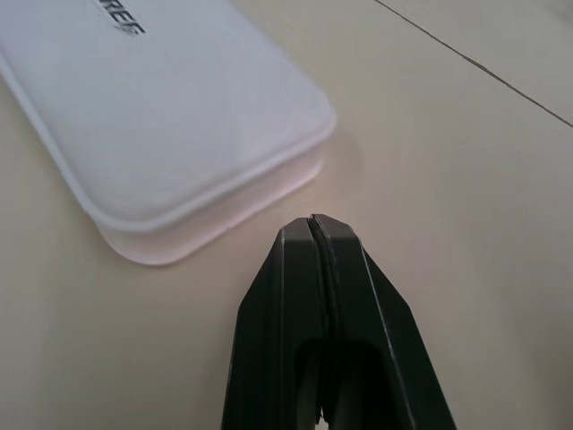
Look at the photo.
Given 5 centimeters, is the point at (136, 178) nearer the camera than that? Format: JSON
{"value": false}
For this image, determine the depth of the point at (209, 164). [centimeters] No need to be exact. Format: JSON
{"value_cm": 9}
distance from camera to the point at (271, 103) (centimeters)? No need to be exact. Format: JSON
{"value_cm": 11}
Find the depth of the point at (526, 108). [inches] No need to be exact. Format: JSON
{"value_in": 8}
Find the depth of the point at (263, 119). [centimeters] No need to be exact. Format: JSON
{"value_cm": 11}
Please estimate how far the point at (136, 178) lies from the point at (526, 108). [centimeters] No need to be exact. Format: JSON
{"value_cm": 21}
